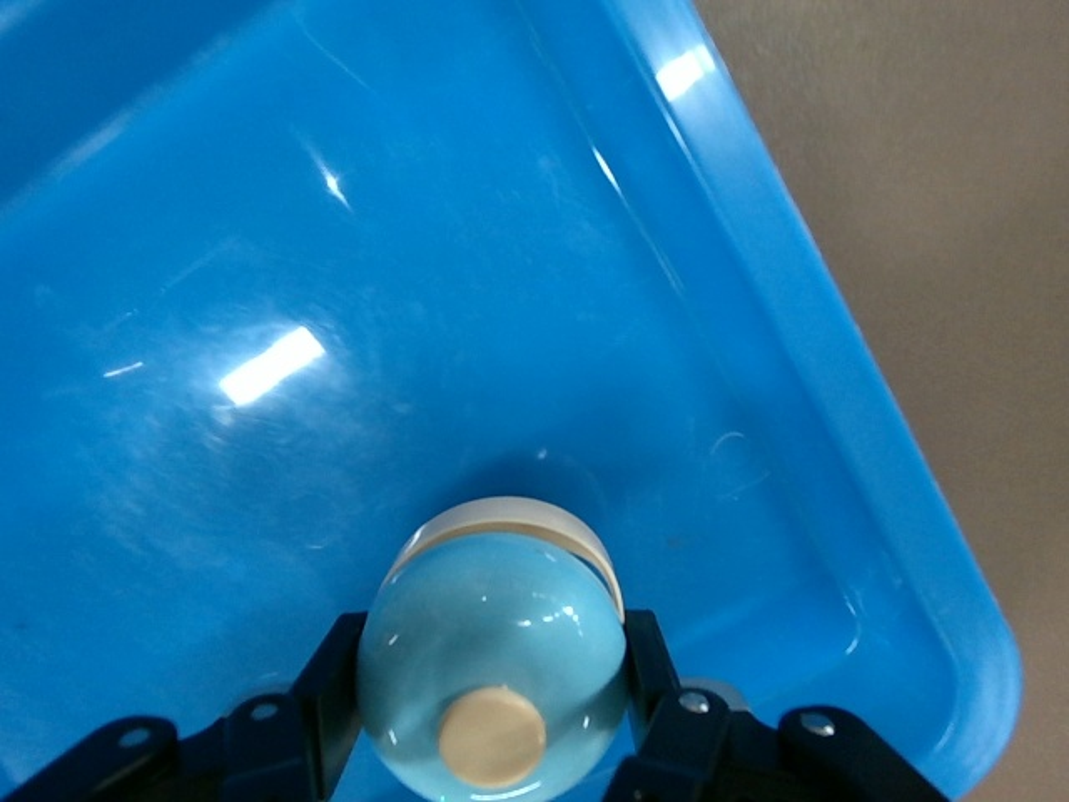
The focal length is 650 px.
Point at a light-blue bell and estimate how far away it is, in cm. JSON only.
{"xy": [491, 667], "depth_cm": 11.9}
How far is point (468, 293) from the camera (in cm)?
16.1
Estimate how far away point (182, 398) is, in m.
0.171
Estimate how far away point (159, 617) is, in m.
0.186
